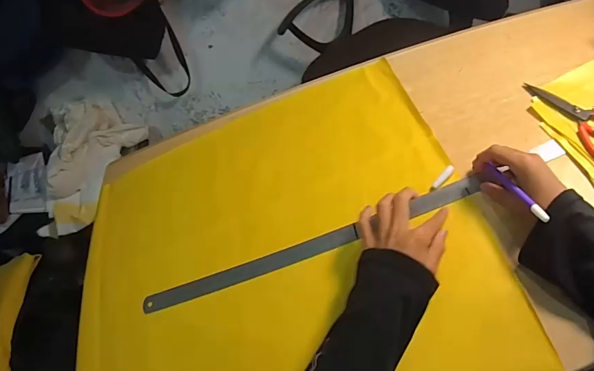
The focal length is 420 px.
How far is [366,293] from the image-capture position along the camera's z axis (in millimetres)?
399

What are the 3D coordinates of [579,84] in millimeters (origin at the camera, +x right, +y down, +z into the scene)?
(417, -150, 514)

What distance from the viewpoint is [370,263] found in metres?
0.435

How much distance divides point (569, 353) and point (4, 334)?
4.963 ft

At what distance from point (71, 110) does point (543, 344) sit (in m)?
1.547

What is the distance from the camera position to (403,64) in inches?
26.94

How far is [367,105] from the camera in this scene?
65.4cm

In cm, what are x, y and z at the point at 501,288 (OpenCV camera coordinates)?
(21.7, 11.3, 40.6)

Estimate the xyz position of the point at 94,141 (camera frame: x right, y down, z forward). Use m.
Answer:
(-0.791, -0.164, 1.507)

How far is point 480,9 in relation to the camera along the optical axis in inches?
41.16

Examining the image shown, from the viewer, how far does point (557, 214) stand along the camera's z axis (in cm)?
38.1

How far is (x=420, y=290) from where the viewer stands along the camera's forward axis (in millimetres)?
412

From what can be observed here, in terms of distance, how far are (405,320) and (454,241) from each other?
0.377 ft

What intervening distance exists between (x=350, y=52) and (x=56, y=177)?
1162 millimetres

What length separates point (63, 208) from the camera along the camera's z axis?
1.411 meters

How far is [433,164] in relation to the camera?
537mm
